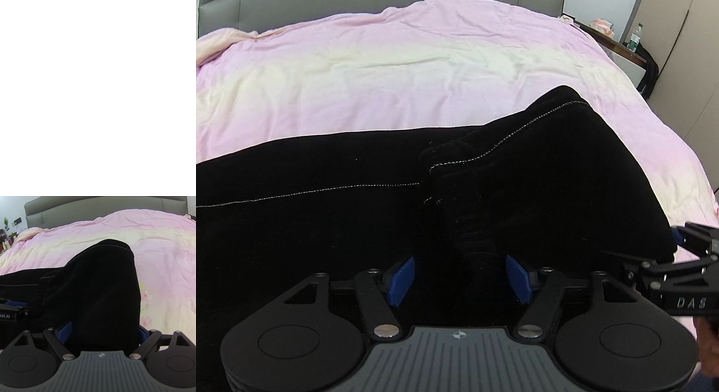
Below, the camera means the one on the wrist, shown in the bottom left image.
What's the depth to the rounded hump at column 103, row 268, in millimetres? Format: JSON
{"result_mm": 147}
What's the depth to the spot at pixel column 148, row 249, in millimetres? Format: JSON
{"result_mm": 310}
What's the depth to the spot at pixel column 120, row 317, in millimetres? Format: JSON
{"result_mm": 112}
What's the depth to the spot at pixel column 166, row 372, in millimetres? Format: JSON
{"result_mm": 37}
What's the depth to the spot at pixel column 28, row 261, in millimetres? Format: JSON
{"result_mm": 456}
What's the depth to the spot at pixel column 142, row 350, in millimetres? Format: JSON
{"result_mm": 60}
